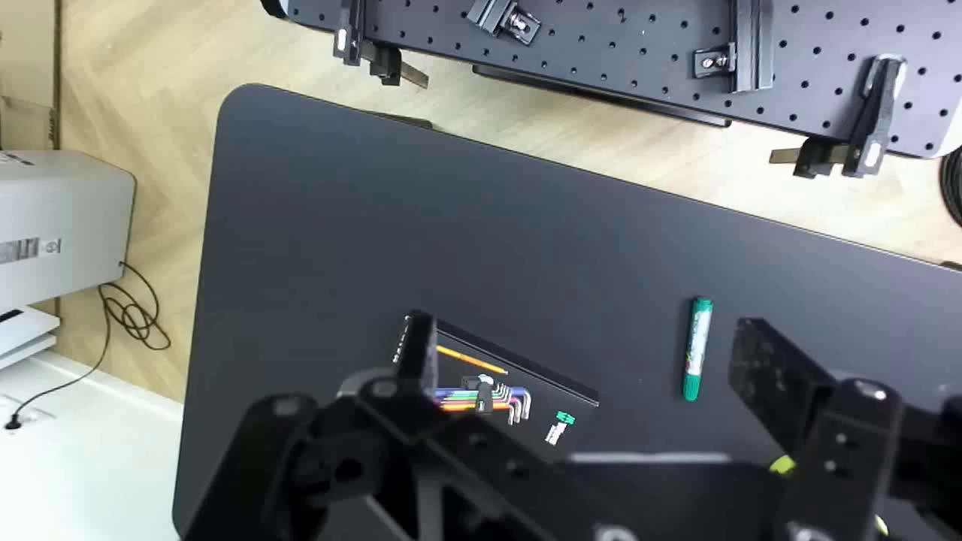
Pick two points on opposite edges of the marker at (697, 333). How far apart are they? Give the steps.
True size ≈ 12.3 cm
Edges: (686, 400), (704, 297)
Size in pixels = √((704 - 686)² + (400 - 297)²) = 105 px
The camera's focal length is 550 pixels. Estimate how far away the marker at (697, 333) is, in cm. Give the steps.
Distance from the camera = focal length · true size / size in pixels = 550 · 12.3 / 105 = 64.4 cm
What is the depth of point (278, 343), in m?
0.722
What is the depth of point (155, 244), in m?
1.722
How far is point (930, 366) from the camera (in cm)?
57.7
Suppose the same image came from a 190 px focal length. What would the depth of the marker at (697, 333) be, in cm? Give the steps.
Distance from the camera = focal length · true size / size in pixels = 190 · 12.3 / 105 = 22.3 cm
